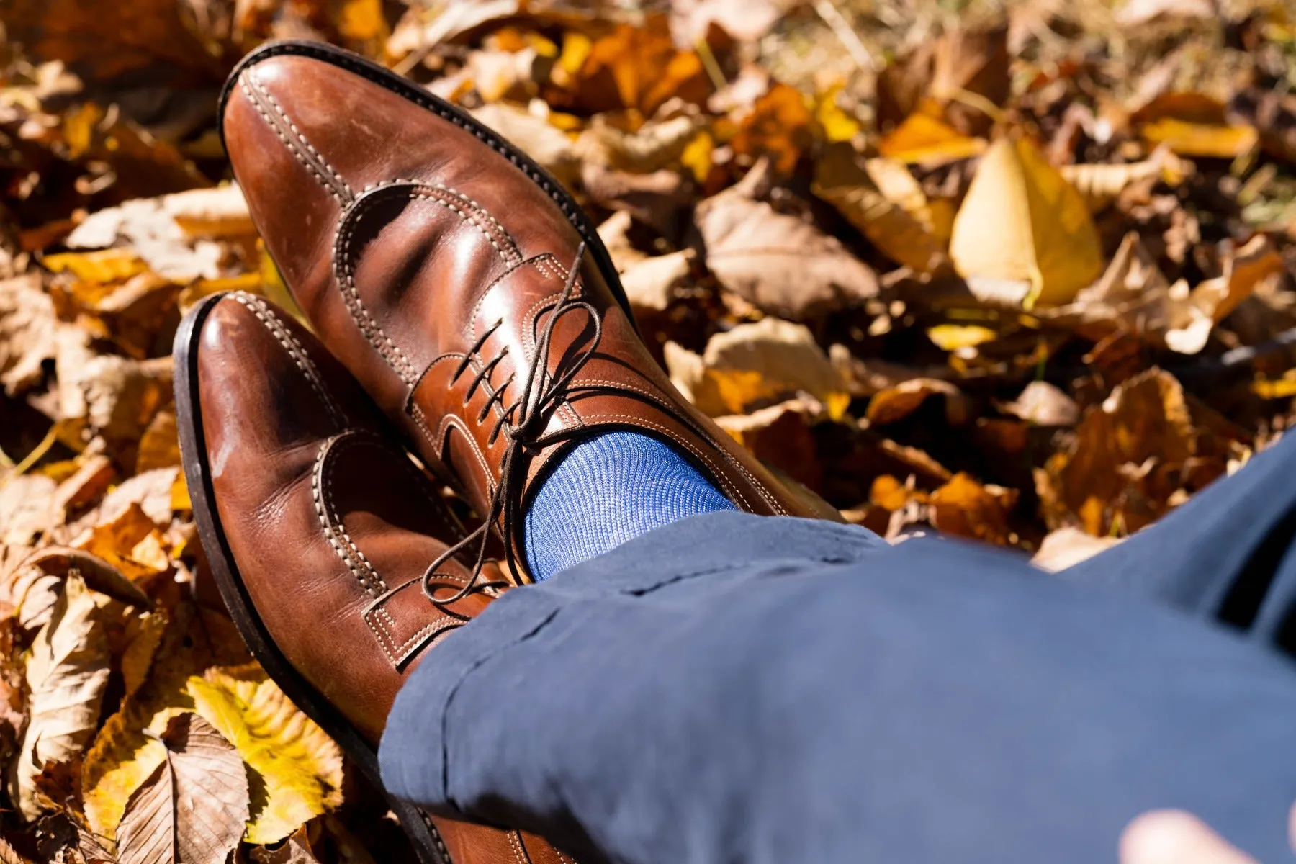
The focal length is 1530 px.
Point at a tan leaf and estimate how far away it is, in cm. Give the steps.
Position in the image: (61, 690)
Opposite edges: (27, 818), (84, 585)
Size in the image = √((84 - 27)² + (818 - 585)²) = 240 px
Physical size ≈ 7.8 cm
Depth = focal length · physical size / size in the image = 1530 · 7.8 / 240 = 49.7 cm
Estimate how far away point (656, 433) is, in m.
0.52
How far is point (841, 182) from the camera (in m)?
0.63
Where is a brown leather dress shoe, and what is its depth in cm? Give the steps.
Position in the image: (455, 280)
Opposite edges: (237, 68), (818, 513)
Size in the image = √((818 - 237)² + (513 - 68)²) = 732 px
Physical size ≈ 27.8 cm
Depth = focal length · physical size / size in the image = 1530 · 27.8 / 732 = 58.1 cm
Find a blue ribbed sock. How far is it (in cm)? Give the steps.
Position in the image: (610, 499)
Opposite edges: (525, 535), (693, 468)
Size in the image = √((693 - 525)² + (535 - 468)²) = 181 px
Physical size ≈ 6.1 cm
Depth = focal length · physical size / size in the image = 1530 · 6.1 / 181 = 51.6 cm
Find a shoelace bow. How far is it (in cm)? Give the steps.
Position in the image: (516, 432)
Opposite edges: (451, 613), (581, 245)
Size in the image = √((581 - 451)² + (613 - 245)²) = 390 px
Physical size ≈ 13.6 cm
Depth = focal length · physical size / size in the image = 1530 · 13.6 / 390 = 53.4 cm
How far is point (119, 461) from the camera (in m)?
0.58
